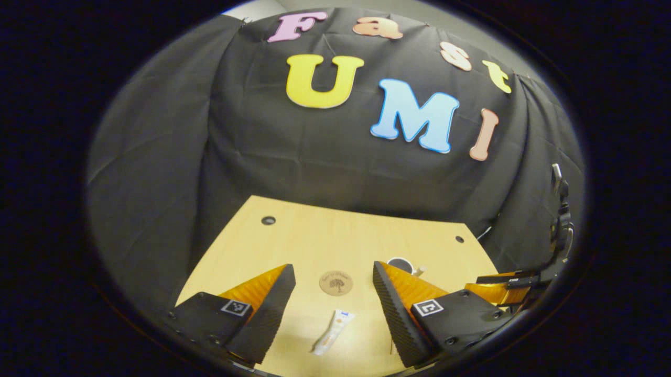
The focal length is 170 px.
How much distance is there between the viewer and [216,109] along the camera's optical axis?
0.620 meters

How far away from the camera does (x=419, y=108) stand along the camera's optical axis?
1.875ft

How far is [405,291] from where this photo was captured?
8.5 cm

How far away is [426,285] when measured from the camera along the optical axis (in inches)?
3.38

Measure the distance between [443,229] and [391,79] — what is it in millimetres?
869

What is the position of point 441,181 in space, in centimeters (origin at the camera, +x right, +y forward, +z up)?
(53.5, 72.5, 5.3)

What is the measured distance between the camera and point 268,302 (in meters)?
0.075

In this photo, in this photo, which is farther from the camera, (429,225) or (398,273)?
(429,225)

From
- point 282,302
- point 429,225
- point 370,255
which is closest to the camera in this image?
point 282,302

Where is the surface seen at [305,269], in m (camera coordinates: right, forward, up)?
(-0.088, 0.433, -0.260)

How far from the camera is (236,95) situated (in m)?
0.586

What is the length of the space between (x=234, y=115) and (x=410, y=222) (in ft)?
3.507

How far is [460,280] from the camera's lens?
0.419m

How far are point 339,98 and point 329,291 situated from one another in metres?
0.776

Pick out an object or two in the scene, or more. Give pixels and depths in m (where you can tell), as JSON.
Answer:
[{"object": "white cup", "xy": [401, 264], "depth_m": 0.404}, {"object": "wooden desktop", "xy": [325, 241], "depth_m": 0.562}, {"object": "white toothpaste tube", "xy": [332, 333]}, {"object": "round brown coaster", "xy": [336, 283], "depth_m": 0.407}]

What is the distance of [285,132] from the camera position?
68.4cm

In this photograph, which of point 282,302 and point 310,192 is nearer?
point 282,302

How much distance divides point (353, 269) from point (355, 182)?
458 millimetres
